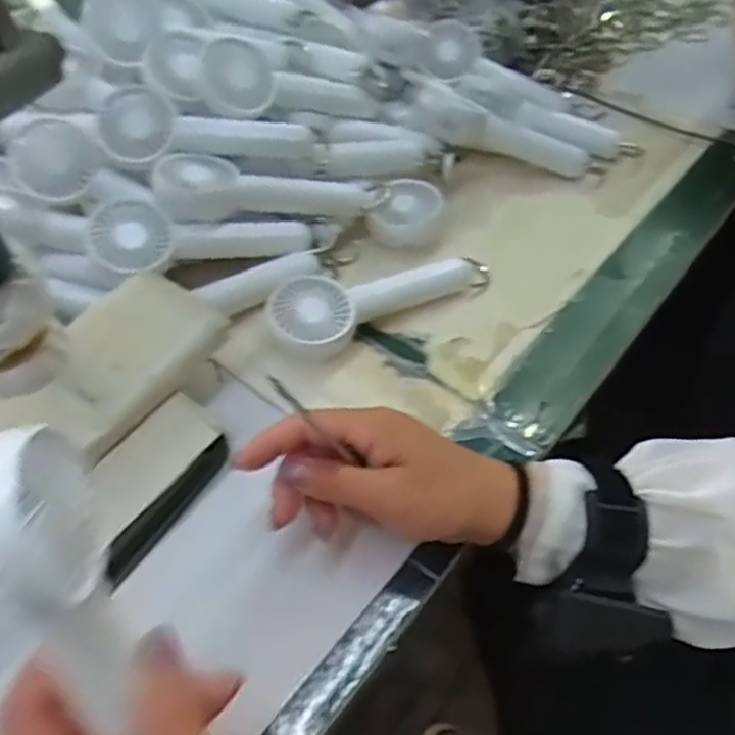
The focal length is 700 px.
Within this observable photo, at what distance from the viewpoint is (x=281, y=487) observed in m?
0.373

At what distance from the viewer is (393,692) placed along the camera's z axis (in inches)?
40.34

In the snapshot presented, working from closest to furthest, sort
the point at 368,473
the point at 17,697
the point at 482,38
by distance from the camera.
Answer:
the point at 17,697
the point at 368,473
the point at 482,38

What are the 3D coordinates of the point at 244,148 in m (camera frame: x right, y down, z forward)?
(-0.087, -0.156, 0.498)

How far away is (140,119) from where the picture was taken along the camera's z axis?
1.607 feet

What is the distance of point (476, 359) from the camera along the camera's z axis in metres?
0.470

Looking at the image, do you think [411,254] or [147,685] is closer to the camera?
[147,685]

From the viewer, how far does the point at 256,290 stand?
49.0cm

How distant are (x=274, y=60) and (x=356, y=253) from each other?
0.592ft

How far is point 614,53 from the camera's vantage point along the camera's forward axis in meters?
0.693

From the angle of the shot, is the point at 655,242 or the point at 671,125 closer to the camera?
the point at 655,242

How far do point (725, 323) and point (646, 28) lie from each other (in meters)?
0.318

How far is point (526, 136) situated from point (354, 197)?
164 mm

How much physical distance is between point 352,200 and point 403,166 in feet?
0.201

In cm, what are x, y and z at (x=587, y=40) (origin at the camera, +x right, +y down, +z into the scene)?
(21.9, -32.6, 67.7)

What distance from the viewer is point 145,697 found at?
0.832 feet

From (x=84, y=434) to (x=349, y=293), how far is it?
0.596 feet

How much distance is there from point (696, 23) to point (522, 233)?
392 millimetres

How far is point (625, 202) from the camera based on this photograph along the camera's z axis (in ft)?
1.836

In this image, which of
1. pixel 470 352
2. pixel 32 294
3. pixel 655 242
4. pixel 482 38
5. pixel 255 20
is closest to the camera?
pixel 32 294

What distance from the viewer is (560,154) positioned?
0.576 m

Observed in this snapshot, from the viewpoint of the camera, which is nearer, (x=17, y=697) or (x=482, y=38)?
(x=17, y=697)

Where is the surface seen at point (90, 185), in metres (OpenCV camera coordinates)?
(-0.194, -0.128, 0.497)
